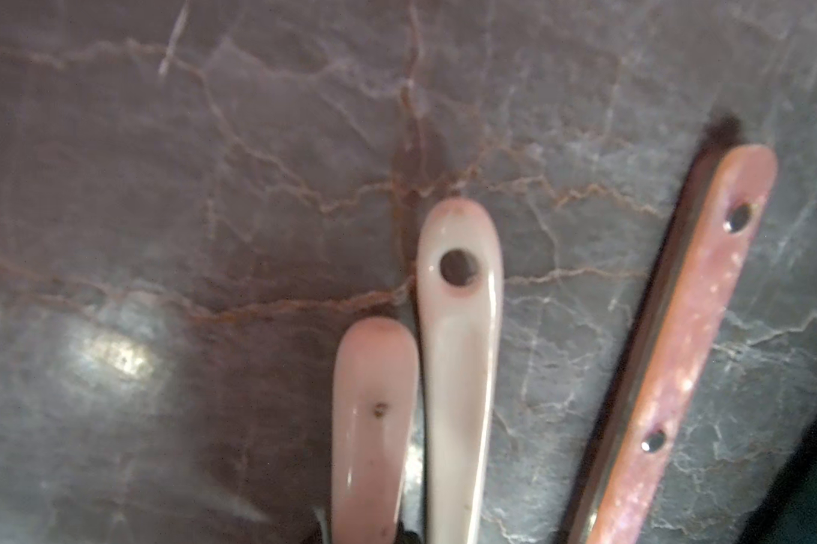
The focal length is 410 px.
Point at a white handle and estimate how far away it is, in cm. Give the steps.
Pixel: (375, 421)
Opposite edges: (332, 498), (398, 503)
Size in the image = sqrt((398 - 332)^2 + (503 - 498)^2) = 66 px
True size: about 1.3 cm
Distance = focal length * true size / size in the image = 410 * 1.3 / 66 = 8.1 cm
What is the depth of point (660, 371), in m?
0.084
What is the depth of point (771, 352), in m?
0.102
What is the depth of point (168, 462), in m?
0.080
